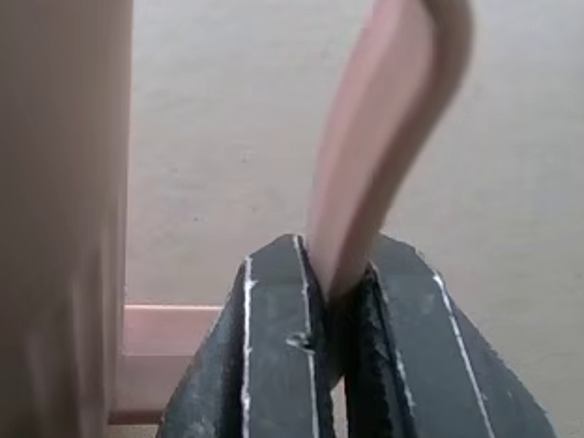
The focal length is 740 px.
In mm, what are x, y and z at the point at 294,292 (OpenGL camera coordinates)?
(0, -7, -75)

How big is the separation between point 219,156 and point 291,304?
94 mm

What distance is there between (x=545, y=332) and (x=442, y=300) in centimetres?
6.7

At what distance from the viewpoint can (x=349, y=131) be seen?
75 millimetres

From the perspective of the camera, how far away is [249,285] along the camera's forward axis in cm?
7.5

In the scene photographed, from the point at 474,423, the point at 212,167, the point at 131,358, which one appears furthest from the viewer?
the point at 212,167

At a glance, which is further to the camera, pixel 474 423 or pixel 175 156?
pixel 175 156

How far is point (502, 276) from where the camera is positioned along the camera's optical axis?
0.474ft

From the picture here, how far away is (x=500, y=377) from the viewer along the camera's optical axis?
7.0 centimetres

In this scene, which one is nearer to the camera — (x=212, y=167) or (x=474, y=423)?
(x=474, y=423)

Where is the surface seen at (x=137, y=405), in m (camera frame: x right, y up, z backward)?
(-0.021, -0.025, -0.099)

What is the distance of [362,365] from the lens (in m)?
0.076

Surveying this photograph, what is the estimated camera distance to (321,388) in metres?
0.067

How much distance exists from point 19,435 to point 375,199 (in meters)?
0.045

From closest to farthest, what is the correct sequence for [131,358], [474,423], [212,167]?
[474,423]
[131,358]
[212,167]

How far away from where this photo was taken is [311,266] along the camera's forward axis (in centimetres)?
8.2

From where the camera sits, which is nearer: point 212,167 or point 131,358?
point 131,358

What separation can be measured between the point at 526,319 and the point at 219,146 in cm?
7.4

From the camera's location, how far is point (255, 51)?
196 mm

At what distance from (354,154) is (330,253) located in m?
0.011

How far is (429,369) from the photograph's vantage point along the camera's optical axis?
0.069 metres

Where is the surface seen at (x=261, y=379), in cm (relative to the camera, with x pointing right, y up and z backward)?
(-0.3, -1.4, -6.7)
